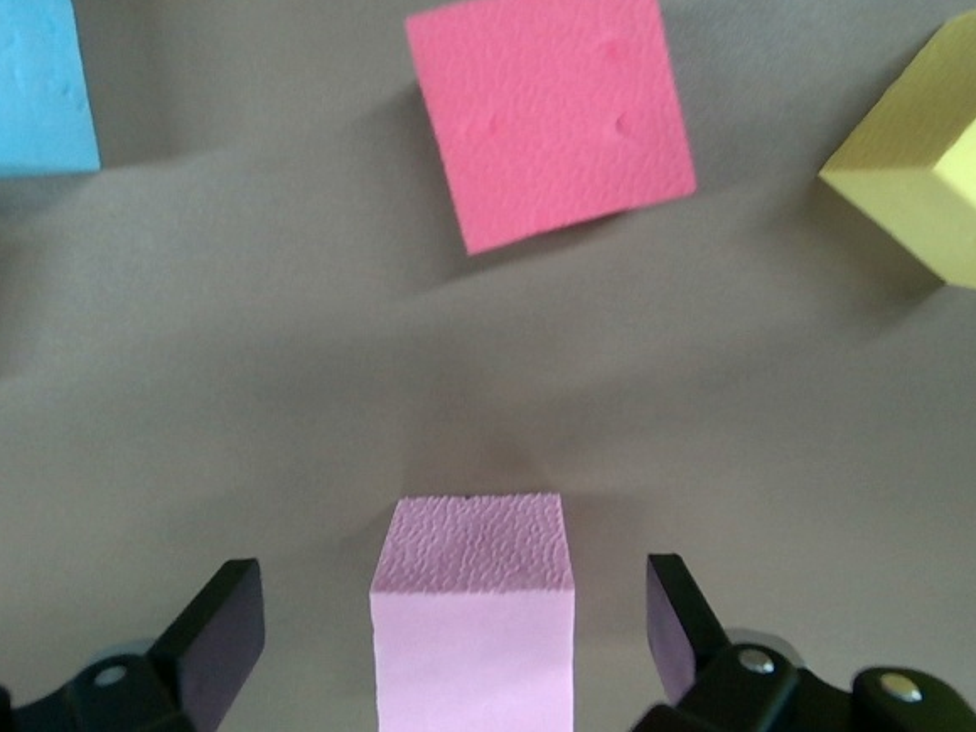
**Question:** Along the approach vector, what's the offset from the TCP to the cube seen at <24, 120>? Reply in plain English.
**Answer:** 1.5 inches more.

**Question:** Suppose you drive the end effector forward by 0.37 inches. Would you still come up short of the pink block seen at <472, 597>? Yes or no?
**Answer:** yes

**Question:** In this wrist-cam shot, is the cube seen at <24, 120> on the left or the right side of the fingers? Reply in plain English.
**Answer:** Left, I think.

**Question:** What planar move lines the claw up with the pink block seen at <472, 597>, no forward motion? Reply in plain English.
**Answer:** 0.1 inches to the right and 0.8 inches down, roughly.

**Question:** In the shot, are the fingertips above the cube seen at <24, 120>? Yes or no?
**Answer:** No.

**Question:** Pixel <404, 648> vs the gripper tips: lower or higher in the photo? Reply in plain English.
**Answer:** In the photo, pixel <404, 648> appears lower than the gripper tips.

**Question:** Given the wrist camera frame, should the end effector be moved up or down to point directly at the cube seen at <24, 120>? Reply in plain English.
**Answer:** Shift up, then it points at the cube seen at <24, 120>.

